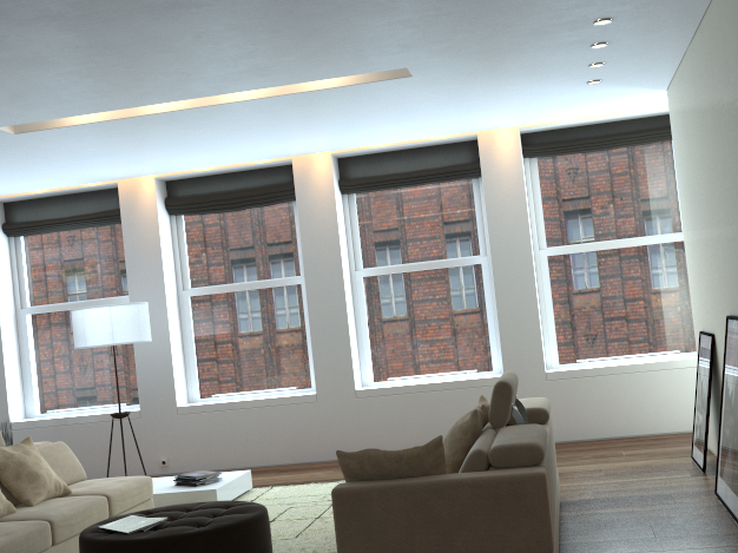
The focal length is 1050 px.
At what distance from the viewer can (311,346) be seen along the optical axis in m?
10.3

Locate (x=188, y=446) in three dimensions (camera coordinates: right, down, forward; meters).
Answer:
(-1.82, 1.70, 10.50)

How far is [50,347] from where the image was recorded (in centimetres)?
1115

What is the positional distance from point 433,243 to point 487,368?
1.35 m

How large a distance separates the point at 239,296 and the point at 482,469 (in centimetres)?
615

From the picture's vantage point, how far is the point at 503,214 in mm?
9962

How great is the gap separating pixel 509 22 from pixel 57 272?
6698 millimetres

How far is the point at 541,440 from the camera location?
5106 millimetres

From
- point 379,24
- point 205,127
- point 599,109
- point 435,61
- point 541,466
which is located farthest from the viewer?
point 599,109

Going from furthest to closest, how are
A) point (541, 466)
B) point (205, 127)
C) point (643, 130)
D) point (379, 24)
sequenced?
point (643, 130) → point (205, 127) → point (379, 24) → point (541, 466)

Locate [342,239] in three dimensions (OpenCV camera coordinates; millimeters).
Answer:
(-262, -362, 10365)

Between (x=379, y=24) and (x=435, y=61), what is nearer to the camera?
(x=379, y=24)

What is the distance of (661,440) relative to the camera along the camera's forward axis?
30.5ft

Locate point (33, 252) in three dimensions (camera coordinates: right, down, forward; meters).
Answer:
(-3.59, -0.25, 11.24)

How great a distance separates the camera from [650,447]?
8961 millimetres

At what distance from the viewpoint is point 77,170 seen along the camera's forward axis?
31.7 ft

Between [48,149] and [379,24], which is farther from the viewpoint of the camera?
[48,149]

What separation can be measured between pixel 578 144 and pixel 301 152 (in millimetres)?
2664

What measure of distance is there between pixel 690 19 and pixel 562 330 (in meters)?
4.25

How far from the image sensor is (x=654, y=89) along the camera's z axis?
864cm

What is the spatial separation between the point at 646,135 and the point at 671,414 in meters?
2.64

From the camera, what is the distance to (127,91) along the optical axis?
22.4 feet

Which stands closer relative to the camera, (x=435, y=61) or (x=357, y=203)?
(x=435, y=61)
